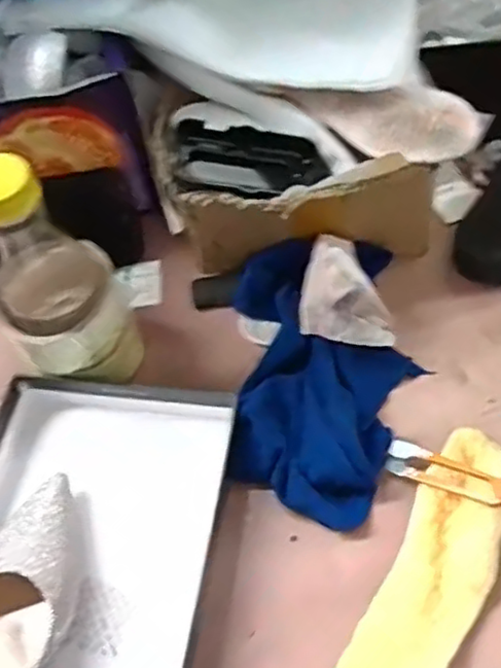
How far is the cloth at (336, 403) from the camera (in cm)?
50.4
